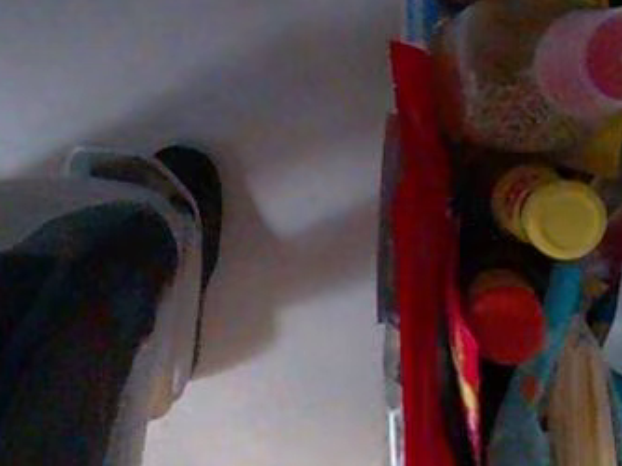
As seen in the photo, which lies farther from the camera: point (x=287, y=34) or point (x=537, y=211)?
point (x=287, y=34)

I'd like the distance from the camera to point (x=343, y=222). Answer in mm. Leave out the unit.
640

Quick check: how far is point (x=324, y=256) from point (x=596, y=69) in mm? Leave out the unit.
414

Which has the larger depth value, point (x=229, y=349) or point (x=596, y=69)?
point (x=229, y=349)

depth of point (x=339, y=228)
Answer in mm. Leave out the unit.
641

